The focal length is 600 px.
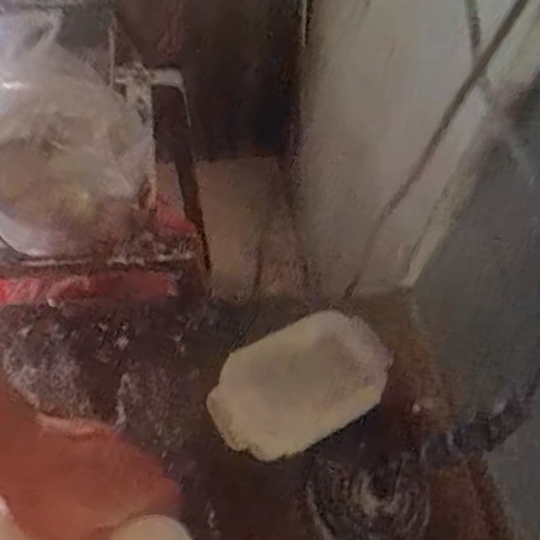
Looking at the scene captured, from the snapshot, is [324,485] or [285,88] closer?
[324,485]

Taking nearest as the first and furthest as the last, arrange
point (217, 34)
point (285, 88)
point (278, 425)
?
point (278, 425) → point (285, 88) → point (217, 34)

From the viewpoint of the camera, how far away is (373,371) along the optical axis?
1.740ft

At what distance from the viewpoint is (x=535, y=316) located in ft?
1.797

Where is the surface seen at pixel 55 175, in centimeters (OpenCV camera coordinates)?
(-16.2, -7.1, 44.1)

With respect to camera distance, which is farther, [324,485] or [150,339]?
[150,339]

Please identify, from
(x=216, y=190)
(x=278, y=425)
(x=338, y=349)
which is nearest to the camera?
(x=278, y=425)

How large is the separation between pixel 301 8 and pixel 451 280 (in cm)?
39.1

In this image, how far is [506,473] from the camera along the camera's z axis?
0.439 meters

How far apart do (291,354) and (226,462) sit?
0.351 ft

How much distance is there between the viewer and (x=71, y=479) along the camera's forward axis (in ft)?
1.286

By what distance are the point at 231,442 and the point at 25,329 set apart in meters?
0.227

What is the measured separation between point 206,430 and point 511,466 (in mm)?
240

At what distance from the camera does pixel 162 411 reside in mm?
525

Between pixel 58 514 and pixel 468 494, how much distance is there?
292 millimetres

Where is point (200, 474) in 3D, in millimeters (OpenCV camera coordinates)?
(-58, 171, 498)

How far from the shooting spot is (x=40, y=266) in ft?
1.756

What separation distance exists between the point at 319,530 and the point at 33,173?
14.11 inches

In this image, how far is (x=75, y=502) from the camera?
0.389 m

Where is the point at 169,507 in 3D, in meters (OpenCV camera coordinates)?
(-0.073, 0.172, 0.430)

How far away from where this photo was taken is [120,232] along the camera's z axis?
1.808 feet

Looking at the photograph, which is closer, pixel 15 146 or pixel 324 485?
pixel 15 146

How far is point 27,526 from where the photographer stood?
0.375 m
